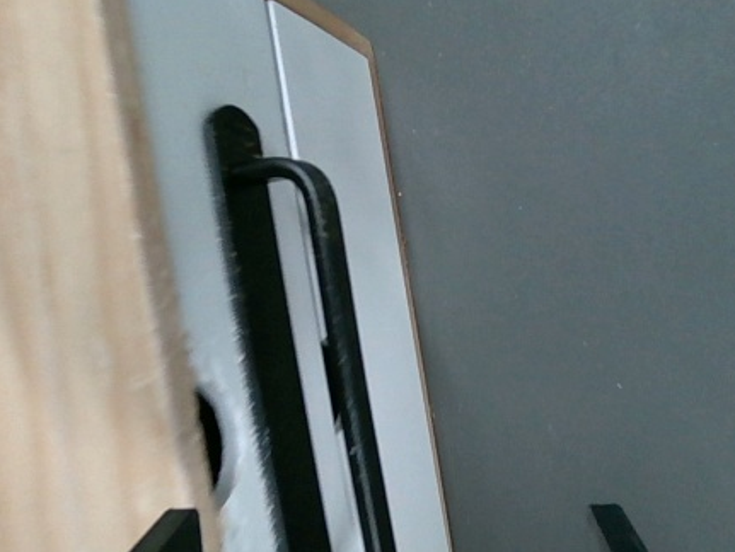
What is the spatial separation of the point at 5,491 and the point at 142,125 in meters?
0.122

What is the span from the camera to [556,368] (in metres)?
0.353

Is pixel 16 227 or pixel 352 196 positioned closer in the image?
pixel 16 227

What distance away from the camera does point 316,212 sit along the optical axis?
0.730 feet

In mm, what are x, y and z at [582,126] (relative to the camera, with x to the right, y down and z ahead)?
(113, -78, 340)

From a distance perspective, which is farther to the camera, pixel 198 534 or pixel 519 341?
pixel 519 341

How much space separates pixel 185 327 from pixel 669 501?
0.275 m

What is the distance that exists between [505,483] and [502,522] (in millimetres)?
24

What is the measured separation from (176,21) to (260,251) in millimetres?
77

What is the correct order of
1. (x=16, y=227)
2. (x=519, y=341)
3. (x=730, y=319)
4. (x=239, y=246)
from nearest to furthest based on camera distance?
(x=16, y=227) → (x=239, y=246) → (x=730, y=319) → (x=519, y=341)

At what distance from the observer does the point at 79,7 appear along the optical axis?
0.190 m

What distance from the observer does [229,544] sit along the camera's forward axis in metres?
0.202

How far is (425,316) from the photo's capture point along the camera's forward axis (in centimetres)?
38.2

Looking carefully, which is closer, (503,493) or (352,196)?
(352,196)

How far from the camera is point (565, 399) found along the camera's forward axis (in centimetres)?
35.3

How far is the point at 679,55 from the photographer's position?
319mm

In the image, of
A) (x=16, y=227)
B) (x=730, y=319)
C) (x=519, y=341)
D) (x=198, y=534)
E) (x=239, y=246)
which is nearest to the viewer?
(x=198, y=534)

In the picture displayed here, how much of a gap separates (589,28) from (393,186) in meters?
0.135

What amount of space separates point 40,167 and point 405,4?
24.1 cm

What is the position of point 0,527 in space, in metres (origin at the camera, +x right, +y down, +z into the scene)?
(-0.115, 0.079, 0.217)

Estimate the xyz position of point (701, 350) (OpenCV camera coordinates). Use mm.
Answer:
(172, 38, 323)

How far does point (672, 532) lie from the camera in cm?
33.4

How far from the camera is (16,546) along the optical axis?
0.215 m
